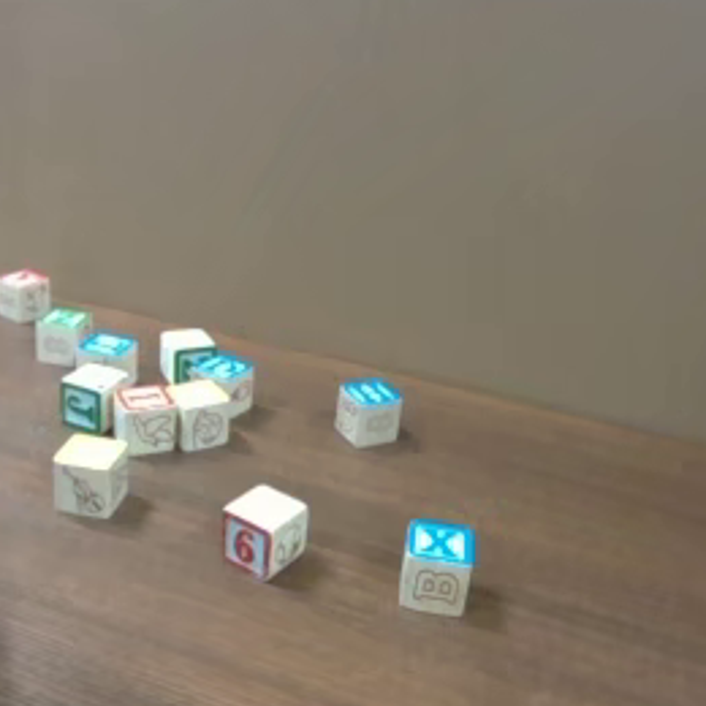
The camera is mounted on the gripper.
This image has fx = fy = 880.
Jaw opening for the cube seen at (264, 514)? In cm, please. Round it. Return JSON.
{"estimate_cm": 4}
